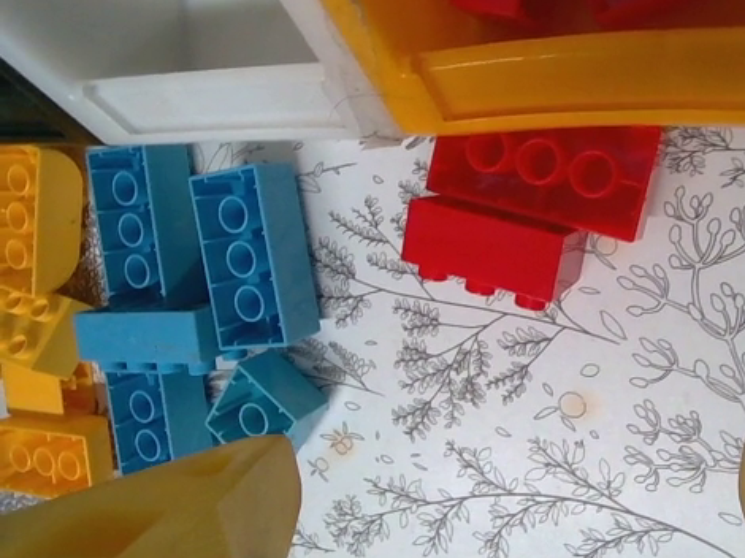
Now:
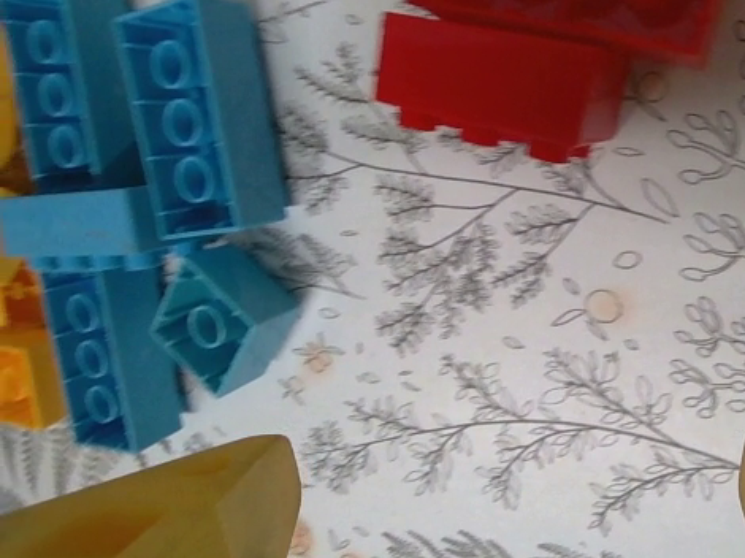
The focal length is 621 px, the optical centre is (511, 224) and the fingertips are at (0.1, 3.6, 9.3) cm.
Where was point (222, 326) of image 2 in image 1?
[266, 419]
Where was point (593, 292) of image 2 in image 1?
[564, 394]
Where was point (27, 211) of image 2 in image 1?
[106, 325]
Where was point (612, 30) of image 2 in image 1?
[575, 215]
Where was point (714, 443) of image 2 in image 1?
[658, 510]
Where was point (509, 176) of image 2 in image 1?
[499, 304]
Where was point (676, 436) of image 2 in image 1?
[629, 506]
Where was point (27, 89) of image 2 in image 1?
[108, 224]
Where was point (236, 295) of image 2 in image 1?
[276, 392]
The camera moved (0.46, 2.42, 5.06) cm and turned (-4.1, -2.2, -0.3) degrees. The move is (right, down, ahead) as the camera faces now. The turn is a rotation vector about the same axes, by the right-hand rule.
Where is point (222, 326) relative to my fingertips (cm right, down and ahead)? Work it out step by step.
In image 1: (266, 419)
Lens distortion: small
With the camera's turn undone = (266, 419) rotated by (4.1, 2.2, 0.3) degrees = (297, 368)
Shift in x = 297 - 222 = 75 px
Pixels from centre = 297 - 511 = -214 px
Depth = (focal length * move right - pixels from centre * move ahead) / shift = (621 * 0.46 - (-214) * 5.06) / 75 = (285.66 - (-1082.84)) / 75 = 1368.5 / 75 = 18.2 cm
Right of the camera = (x - centre x) * depth / focal length = (222 - 511) * 18.2 / 621 = -8.5 cm
Down from the camera = (y - centre y) * depth / focal length = (326 - 224) * 18.2 / 621 = 3.0 cm
From the fingertips = (right, down, depth) - fingertips = (-8.5, 3.0, 18.2) - (0.1, 3.6, 9.3) = (-8.6, -0.6, 8.9) cm
Is that point where the fingertips would close? no
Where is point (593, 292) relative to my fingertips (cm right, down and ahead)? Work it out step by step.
In image 1: (564, 394)
Lens distortion: small
With the camera's turn undone = (564, 394) rotated by (4.1, 2.2, 0.3) degrees = (586, 348)
Shift in y = 348 - 292 = 56 px
Pixels from centre = 348 - 224 = 124 px
Depth = (focal length * move down - pixels from centre * move ahead) / shift = (621 * 2.42 - 124 * 5.06) / 56 = (1502.82 - 627.44) / 56 = 875.38 / 56 = 15.6 cm
Right of the camera = (x - centre x) * depth / focal length = (593 - 511) * 15.6 / 621 = 2.1 cm
Down from the camera = (y - centre y) * depth / focal length = (292 - 224) * 15.6 / 621 = 1.7 cm
From the fingertips = (right, down, depth) - fingertips = (2.1, 1.7, 15.6) - (0.1, 3.6, 9.3) = (2.0, -1.9, 6.3) cm
Is that point where the fingertips would close? no
